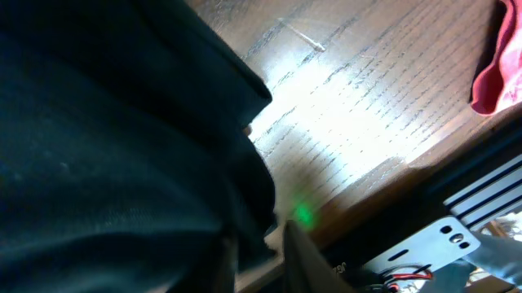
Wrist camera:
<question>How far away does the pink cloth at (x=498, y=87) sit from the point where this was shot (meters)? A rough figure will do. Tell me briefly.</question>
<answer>It's about 0.13 meters away.</answer>
